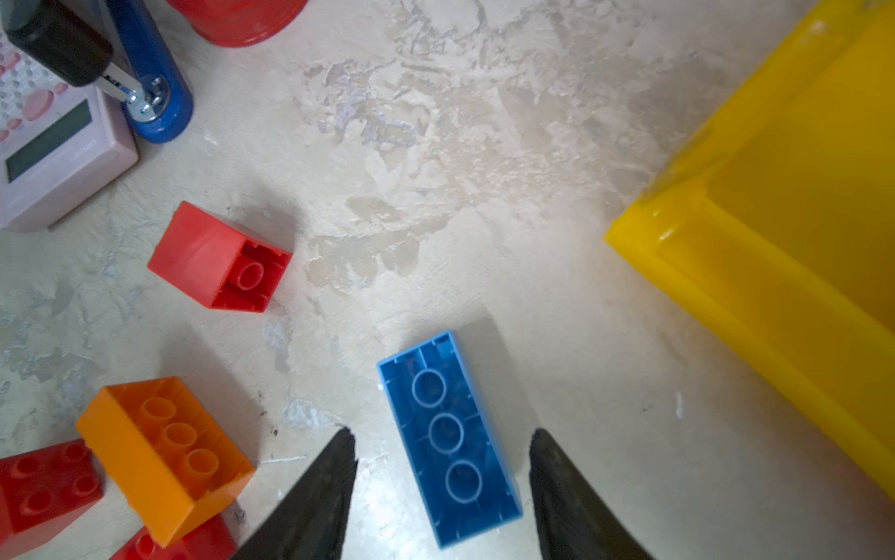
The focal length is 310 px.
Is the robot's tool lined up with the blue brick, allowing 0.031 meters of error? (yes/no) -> yes
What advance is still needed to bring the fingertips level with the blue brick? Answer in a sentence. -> I'd say 0.023 meters.
